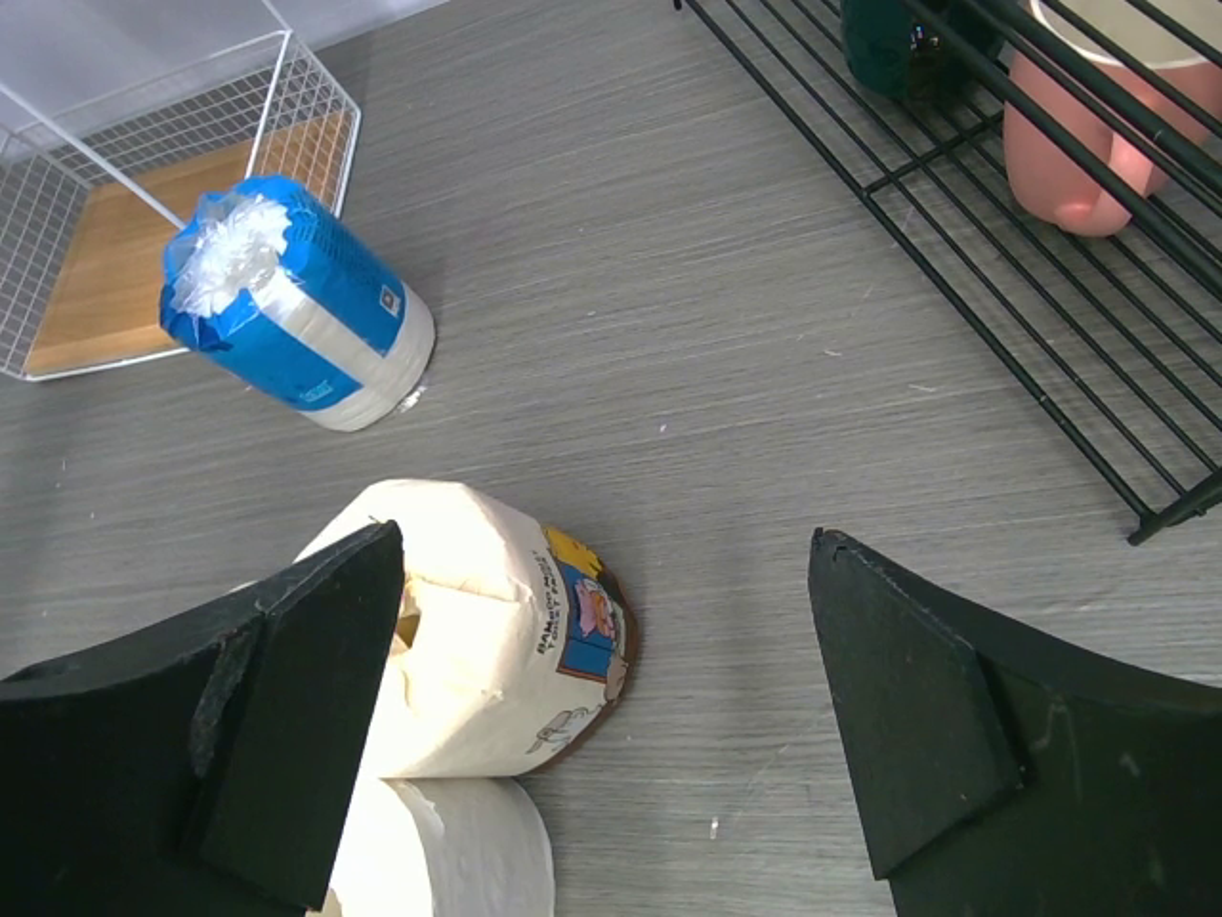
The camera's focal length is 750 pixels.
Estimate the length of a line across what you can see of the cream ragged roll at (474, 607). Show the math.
Actual size: about 13.2 cm
Edge pixels: (439, 482), (520, 773)
Size in the image = sqrt((520 - 439)^2 + (773 - 482)^2) = 302 px
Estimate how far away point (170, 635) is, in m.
0.089
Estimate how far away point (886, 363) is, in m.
0.370
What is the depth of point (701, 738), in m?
0.338
